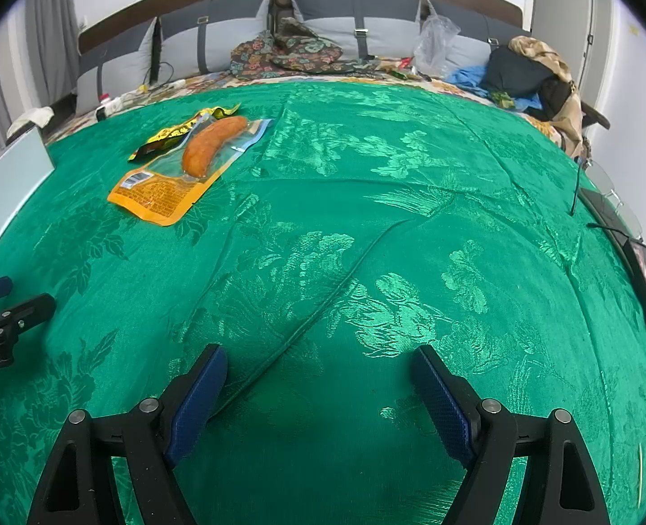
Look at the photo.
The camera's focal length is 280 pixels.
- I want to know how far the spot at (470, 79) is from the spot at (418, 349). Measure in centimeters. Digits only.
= 122.9
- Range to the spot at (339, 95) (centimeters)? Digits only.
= 36.7
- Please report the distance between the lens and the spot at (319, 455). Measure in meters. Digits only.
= 0.091
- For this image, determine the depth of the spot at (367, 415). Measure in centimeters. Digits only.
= 10.1
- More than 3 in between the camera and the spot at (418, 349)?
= Yes.
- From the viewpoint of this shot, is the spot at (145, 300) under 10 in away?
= Yes.
